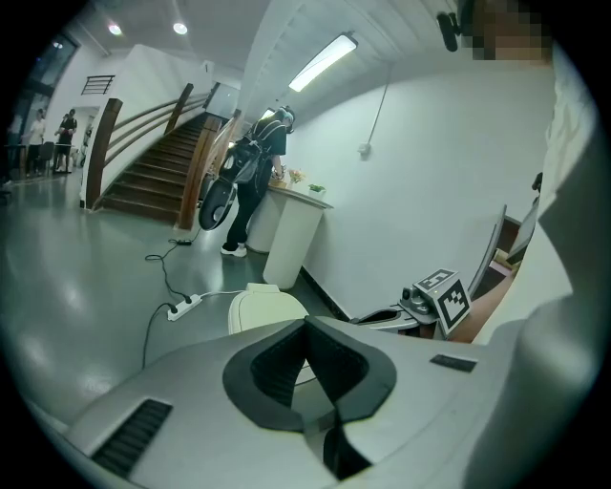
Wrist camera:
Question: Give the depth of the spot at [262, 153] relative to the camera. In millimeters, please. No need to be exact. Reply in plain English.
Answer: Looks like 1035 mm.

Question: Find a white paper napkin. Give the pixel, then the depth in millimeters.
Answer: The camera can't see the white paper napkin from here.

Question: Where in the image do you see a person, and how far from the camera (in millimeters)?
Answer: [256, 180], 1110 mm

